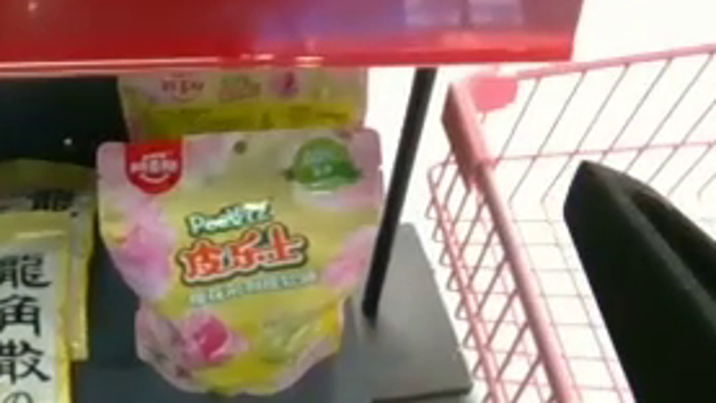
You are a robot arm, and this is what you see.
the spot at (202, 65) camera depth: 291 millimeters.
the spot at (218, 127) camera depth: 578 millimeters.
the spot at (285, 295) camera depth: 557 millimeters.
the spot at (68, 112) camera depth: 676 millimeters.
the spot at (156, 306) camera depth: 538 millimeters.
